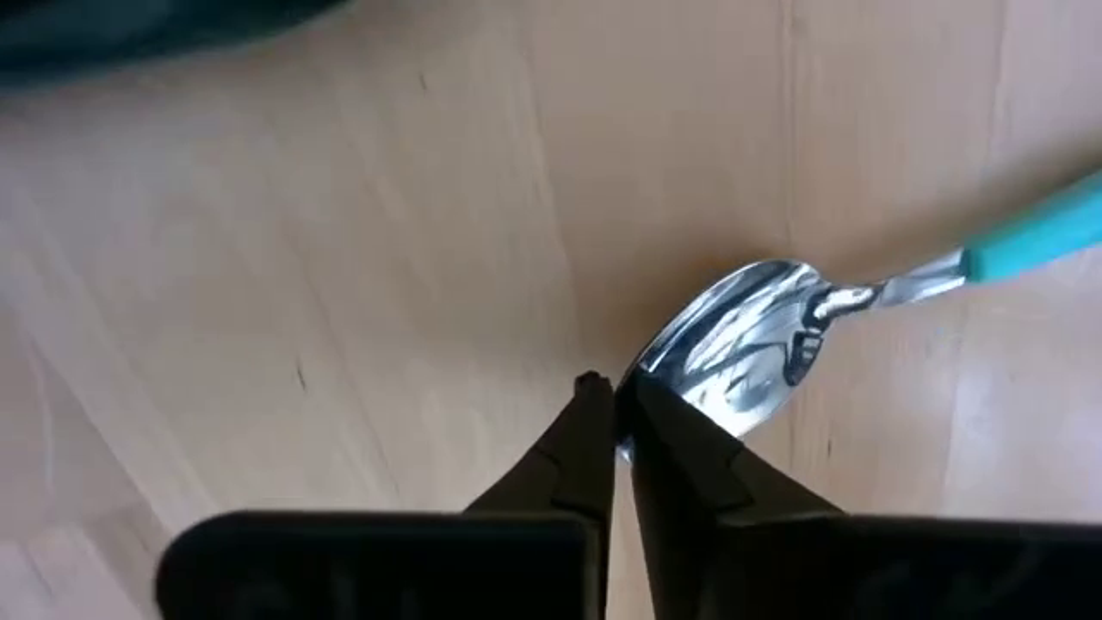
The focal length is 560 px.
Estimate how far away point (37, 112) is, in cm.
8.5
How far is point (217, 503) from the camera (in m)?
0.111
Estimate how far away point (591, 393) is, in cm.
9.9
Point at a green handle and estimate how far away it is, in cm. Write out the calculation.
Position in the image: (1058, 229)
Endpoints: (1027, 213), (1050, 259)
Span in the image = sqrt((1050 - 1027)**2 + (259 - 213)**2) = 51 px
True span ~ 1.1 cm
Depth = focal length * true span / span in the image = 560 * 1.1 / 51 = 12.1 cm
